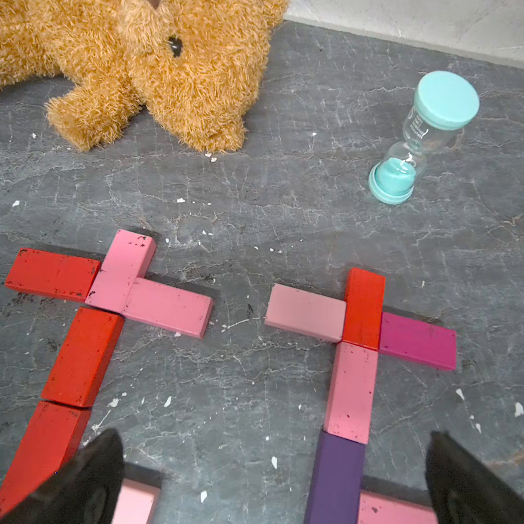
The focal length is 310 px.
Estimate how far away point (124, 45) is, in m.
0.24
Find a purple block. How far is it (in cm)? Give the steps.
Pixel: (333, 499)
Edges: (310, 486), (359, 494)
Apparent size = √((359 - 310)² + (494 - 486)²) = 50 px
True size ≈ 3.2 cm
Depth = focal length · true size / apparent size = 310 · 3.2 / 50 = 19.8 cm
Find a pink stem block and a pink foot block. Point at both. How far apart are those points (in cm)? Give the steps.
Pink stem block: pixel (129, 254), depth ≈ 24.1 cm
Pink foot block: pixel (309, 313), depth ≈ 23.8 cm
Offset in the image plane ≈ 14.7 cm
Depth offset = 24.1 - 23.8 = 0.3 cm
Distance = √(offset in the image plane² + depth offset²) = √(14.7² + 0.3²) = 14.7 cm
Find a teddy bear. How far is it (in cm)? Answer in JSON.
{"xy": [165, 53], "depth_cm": 23.3}
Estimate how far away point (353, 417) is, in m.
0.21
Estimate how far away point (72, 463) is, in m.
0.08
